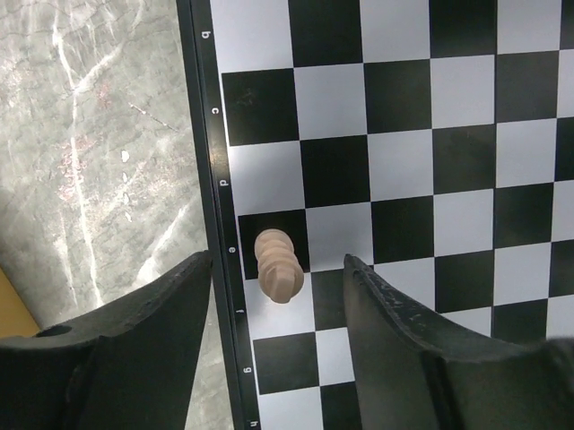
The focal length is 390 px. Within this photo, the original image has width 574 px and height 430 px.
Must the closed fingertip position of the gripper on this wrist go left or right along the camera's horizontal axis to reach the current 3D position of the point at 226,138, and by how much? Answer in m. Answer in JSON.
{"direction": "left", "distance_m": 0.023}

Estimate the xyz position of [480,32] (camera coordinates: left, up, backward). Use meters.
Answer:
(-0.089, 0.084, -0.175)

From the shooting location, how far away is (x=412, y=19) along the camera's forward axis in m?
0.17

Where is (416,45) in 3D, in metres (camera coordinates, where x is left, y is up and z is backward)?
(-0.059, 0.077, -0.174)

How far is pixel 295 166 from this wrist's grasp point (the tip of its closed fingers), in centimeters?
5.0

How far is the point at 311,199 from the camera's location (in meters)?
0.18

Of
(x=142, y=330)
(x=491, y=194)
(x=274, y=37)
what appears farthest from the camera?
(x=491, y=194)

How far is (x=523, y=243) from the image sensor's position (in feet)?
0.64

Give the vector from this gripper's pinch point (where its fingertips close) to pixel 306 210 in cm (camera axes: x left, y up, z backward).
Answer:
(-1.3, 2.1, -3.3)

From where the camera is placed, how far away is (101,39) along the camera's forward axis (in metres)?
0.18

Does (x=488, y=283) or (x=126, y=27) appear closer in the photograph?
(x=126, y=27)

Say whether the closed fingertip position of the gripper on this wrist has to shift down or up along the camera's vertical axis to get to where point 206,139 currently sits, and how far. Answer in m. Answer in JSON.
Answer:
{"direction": "up", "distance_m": 0.052}

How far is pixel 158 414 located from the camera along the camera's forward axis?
9.2cm

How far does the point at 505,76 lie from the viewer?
0.590 feet

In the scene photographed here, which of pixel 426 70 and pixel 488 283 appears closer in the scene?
pixel 426 70

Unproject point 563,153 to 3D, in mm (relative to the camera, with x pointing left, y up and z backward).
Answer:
(-139, 31, -190)

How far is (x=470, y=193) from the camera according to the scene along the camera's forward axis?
0.19 metres

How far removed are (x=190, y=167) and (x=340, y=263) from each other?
87mm

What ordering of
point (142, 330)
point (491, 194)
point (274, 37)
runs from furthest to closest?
point (491, 194)
point (274, 37)
point (142, 330)

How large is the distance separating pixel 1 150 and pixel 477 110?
22.4cm

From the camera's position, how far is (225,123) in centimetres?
17.2

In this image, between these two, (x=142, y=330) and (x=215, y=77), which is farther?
(x=215, y=77)

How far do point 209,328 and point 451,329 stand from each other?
0.498 ft

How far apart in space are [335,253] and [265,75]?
0.09 meters

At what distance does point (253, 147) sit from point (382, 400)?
0.397ft

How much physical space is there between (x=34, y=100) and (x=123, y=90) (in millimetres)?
40

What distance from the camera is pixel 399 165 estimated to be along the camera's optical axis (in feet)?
0.60
